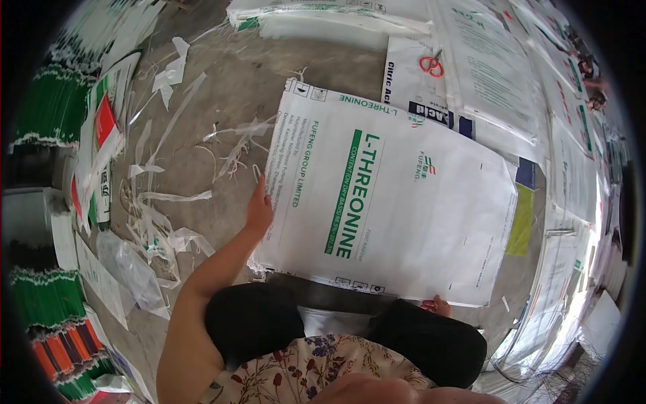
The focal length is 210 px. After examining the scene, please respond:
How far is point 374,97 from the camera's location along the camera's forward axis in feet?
1.829

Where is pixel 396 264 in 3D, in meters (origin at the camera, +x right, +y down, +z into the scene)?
(0.233, 0.154, 0.581)

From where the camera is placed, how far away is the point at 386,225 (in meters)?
0.575

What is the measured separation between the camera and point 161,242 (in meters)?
0.650

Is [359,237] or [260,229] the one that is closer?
[260,229]

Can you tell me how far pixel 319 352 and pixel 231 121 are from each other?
27.51 inches

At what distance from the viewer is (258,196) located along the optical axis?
1.699ft

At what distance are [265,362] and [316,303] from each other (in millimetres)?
434

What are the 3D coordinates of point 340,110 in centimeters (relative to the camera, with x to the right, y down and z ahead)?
(6.3, -29.5, 54.4)

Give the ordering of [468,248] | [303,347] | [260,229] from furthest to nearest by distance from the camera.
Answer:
1. [468,248]
2. [260,229]
3. [303,347]

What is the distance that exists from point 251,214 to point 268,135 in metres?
0.270

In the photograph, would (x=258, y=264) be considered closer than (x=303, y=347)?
No

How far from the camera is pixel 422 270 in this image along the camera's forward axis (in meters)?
0.576

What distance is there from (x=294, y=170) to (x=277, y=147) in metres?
0.080

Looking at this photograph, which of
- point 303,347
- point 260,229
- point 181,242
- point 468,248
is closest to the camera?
point 303,347

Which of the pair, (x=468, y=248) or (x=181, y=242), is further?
(x=181, y=242)

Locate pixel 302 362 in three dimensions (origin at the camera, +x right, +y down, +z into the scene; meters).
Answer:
(-0.021, 0.188, 0.211)

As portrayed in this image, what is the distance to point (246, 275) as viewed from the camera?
2.079 ft

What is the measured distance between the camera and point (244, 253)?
44.4 centimetres

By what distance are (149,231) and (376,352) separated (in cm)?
85.7

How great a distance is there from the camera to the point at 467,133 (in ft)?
1.733

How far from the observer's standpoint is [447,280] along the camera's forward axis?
0.568 meters

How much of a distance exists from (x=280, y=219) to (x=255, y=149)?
23.5cm
